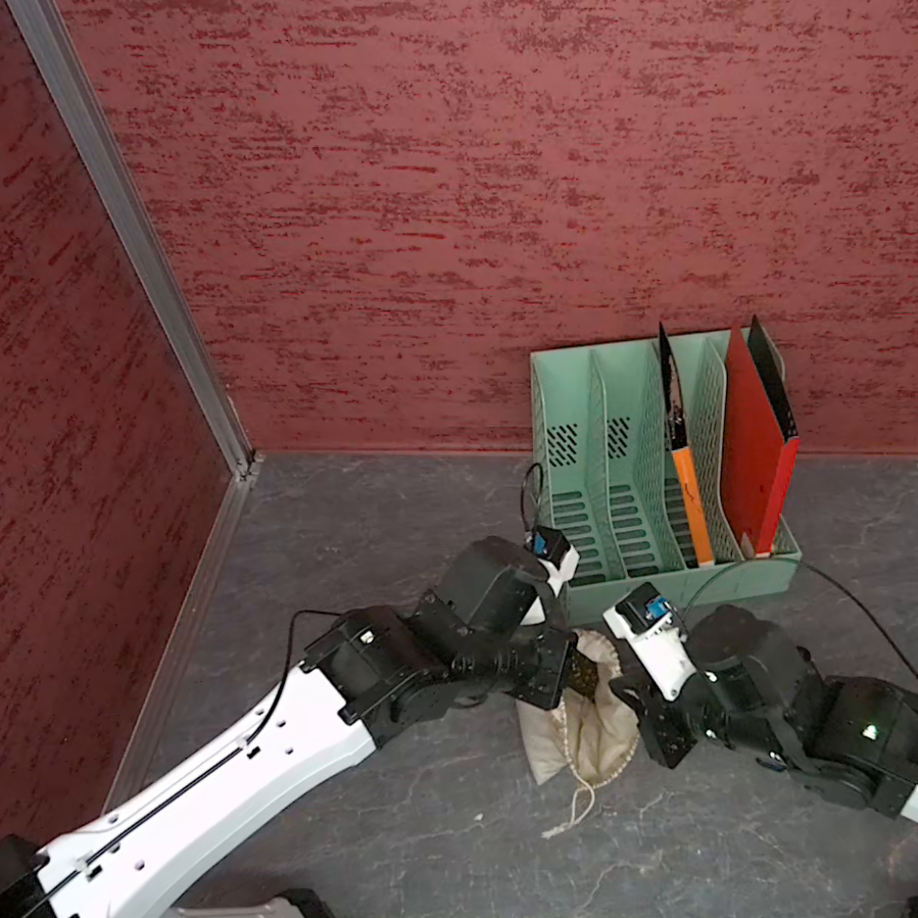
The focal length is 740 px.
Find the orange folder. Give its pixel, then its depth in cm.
(670, 372), 90.7 cm
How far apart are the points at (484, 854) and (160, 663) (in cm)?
54.9
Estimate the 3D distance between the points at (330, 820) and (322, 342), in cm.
66.5
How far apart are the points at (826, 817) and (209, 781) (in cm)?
70.7
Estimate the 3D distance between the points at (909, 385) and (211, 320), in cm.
106.1
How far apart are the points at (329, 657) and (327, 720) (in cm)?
4.4
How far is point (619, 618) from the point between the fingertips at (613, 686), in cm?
12.1
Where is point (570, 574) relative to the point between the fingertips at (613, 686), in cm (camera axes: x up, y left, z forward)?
11.2, 4.2, -5.4
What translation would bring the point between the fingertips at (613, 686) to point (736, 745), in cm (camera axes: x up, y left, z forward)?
-1.5, -8.6, -13.9
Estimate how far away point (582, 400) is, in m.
1.050
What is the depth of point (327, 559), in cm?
109.9
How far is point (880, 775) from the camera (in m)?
0.478
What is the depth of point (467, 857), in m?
0.836
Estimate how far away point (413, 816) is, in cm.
86.5
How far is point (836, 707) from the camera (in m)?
0.527
